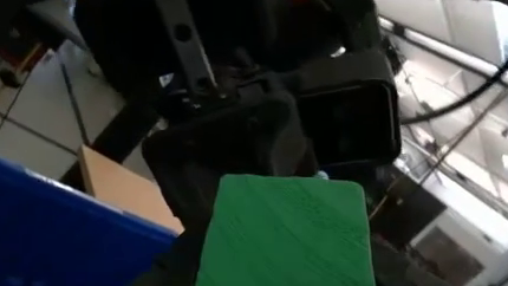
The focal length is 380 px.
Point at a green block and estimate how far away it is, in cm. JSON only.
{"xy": [286, 255], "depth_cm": 7.2}
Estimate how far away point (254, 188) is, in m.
0.09
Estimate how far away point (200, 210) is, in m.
0.15
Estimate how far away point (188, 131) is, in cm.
15.2
